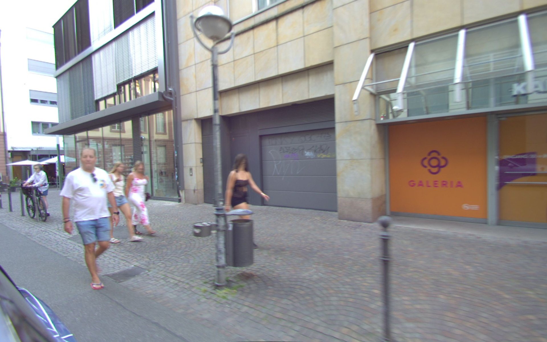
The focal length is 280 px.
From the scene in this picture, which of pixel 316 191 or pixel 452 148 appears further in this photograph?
pixel 316 191

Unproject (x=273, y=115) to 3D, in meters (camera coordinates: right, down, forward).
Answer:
(0.14, -1.67, 8.92)

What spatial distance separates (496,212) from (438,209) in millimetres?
1060

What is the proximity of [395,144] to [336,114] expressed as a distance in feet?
5.53

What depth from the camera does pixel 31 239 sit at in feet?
21.9

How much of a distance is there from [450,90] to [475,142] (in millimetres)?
1307

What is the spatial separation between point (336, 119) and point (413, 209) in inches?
112

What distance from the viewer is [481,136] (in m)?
6.05

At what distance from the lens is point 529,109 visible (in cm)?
552

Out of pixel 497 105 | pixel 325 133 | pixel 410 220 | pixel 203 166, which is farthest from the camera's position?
pixel 203 166

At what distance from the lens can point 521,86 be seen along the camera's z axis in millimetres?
5036

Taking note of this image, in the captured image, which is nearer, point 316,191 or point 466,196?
point 466,196

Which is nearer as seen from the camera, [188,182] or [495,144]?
[495,144]

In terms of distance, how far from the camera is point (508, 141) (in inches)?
228

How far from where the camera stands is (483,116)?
602cm

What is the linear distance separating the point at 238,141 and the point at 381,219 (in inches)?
209

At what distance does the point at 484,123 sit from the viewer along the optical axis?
19.7 feet

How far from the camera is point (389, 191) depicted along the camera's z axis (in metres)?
7.19

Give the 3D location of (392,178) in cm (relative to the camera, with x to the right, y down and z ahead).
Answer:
(313, 21, 721)

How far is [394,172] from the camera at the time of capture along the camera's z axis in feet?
23.5

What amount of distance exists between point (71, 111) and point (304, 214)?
17.2 m

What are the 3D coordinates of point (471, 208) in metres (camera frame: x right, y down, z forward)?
(4.41, 0.81, 6.21)

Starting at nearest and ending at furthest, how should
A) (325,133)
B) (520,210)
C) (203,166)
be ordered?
1. (520,210)
2. (325,133)
3. (203,166)
